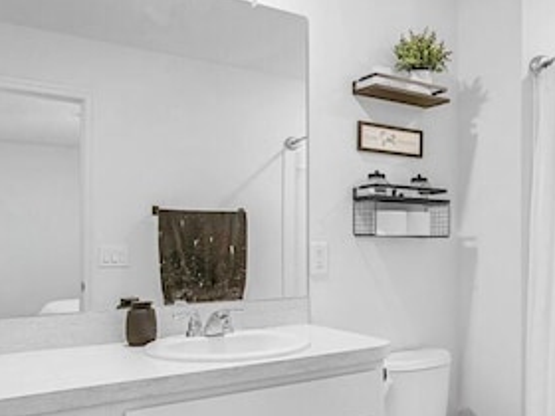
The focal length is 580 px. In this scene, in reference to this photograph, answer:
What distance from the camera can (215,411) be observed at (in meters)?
1.49

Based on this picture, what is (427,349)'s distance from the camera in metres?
2.45

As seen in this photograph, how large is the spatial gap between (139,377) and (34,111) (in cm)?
89

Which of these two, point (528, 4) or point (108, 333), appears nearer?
point (108, 333)

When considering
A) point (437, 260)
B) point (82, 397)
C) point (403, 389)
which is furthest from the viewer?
point (437, 260)

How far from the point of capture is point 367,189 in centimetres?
230

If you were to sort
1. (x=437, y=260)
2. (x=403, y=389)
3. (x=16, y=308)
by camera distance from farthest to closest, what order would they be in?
(x=437, y=260) > (x=403, y=389) > (x=16, y=308)

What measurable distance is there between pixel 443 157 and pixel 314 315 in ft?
3.19

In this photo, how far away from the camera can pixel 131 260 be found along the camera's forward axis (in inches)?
76.4

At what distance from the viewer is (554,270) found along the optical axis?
2198mm

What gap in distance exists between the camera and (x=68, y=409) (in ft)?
4.40

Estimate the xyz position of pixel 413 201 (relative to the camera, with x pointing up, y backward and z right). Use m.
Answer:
(0.03, -2.43, 0.59)

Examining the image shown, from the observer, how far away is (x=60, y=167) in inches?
72.9

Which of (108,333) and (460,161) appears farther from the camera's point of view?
(460,161)

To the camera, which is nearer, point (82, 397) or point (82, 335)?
point (82, 397)

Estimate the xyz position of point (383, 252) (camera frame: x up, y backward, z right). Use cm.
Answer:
(-19, -242, 46)

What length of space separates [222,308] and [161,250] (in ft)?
0.97

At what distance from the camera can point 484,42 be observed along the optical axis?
2555mm

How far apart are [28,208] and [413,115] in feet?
5.09

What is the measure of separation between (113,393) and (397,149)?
156 cm

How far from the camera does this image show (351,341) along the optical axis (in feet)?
6.01

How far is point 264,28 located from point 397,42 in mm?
647

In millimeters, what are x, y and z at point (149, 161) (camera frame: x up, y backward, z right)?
(145, -1990, -400)
